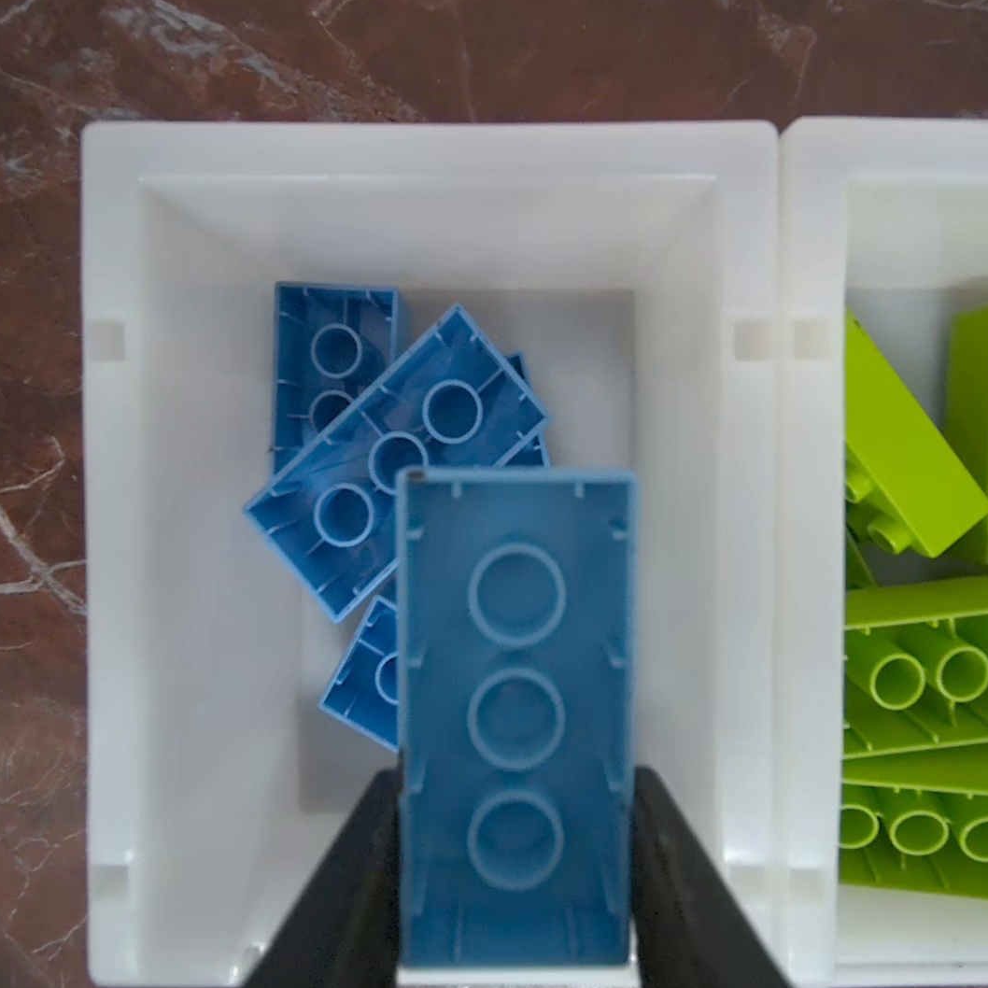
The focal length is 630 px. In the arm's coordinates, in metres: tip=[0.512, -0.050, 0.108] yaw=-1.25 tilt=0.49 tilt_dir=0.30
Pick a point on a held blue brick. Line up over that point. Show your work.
Held blue brick: pixel (515, 618)
Spot straight below the gripper: (509, 814)
Error right in the picture ≈ 0.001 m
Error up in the picture ≈ 0.030 m
Picture right, in the arm's axes = (cos(yaw), sin(yaw)) = (cos(-1.25), sin(-1.25)) = (0.315, -0.949)
Picture up, in the arm's axes = (-sin(yaw), cos(yaw)) = (0.949, 0.315)
Move = error right × picture right + error up × picture up = 0.001 × (0.315, -0.949) + 0.030 × (0.949, 0.315) = (0.029, 0.009) m
Goal = tip + move = (0.512, -0.050) + (0.029, 0.009) = (0.541, -0.041) m
Length of the move = √(0.029² + 0.009²) = 0.030 m
Lined up before the move (within 0.02 m)? 0.030 ≥ 0.02, so no
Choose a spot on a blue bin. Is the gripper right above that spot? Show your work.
Blue bin: pixel (119, 571)
Spot straight below the gripper: (509, 814)
Error right in the picture ≈ -0.068 m
Error up in the picture ≈ 0.032 m
Picture right, in the arm's axes = (cos(yaw), sin(yaw)) = (cos(-1.25), sin(-1.25)) = (0.315, -0.949)
Picture up, in the arm's axes = (-sin(yaw), cos(yaw)) = (0.949, 0.315)
Move = error right × picture right + error up × picture up = -0.068 × (0.315, -0.949) + 0.032 × (0.949, 0.315) = (0.009, 0.075) m
Goal = tip + move = (0.512, -0.050) + (0.009, 0.075) = (0.521, 0.025) m
Length of the move = √(0.009² + 0.075²) = 0.076 m
Lined up (within 0.02 m)? 0.076 ≥ 0.02, so no
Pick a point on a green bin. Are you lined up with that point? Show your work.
Green bin: pixel (810, 571)
Spot straight below the gripper: (509, 814)
Error right in the picture ≈ 0.052 m
Error up in the picture ≈ 0.032 m
Picture right, in the arm's axes = (cos(yaw), sin(yaw)) = (cos(-1.25), sin(-1.25)) = (0.315, -0.949)
Picture up, in the arm's axes = (-sin(yaw), cos(yaw)) = (0.949, 0.315)
Move = error right × picture right + error up × picture up = 0.052 × (0.315, -0.949) + 0.032 × (0.949, 0.315) = (0.047, -0.039) m
Goal = tip + move = (0.512, -0.050) + (0.047, -0.039) = (0.559, -0.089) m
Length of the move = √(0.047² + (-0.039)²) = 0.061 m
Lined up (within 0.02 m)? 0.061 ≥ 0.02, so no
